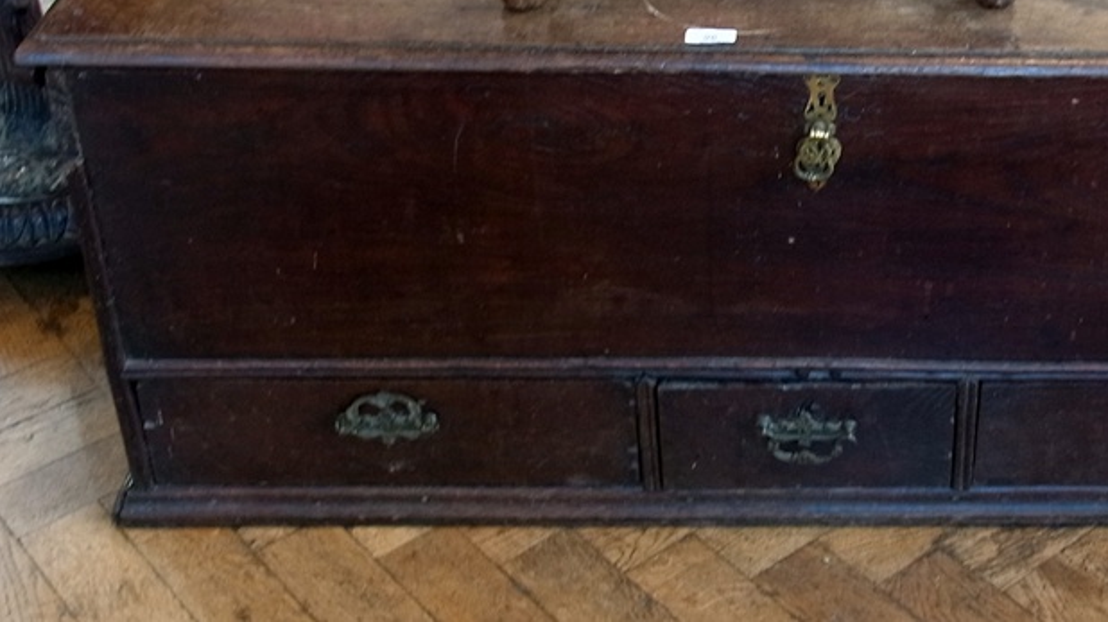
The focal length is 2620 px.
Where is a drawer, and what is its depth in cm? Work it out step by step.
Location: (388, 432)
Endpoints: (144, 425), (635, 432)
Span in pixels = √((635 - 144)² + (432 - 425)²) = 491 px
Physical span ≈ 48.1 cm
Distance = focal length × physical span / span in pixels = 2620 × 48.1 / 491 = 256.7 cm
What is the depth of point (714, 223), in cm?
242.9
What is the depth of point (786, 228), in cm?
243.0
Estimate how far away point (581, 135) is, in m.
2.379
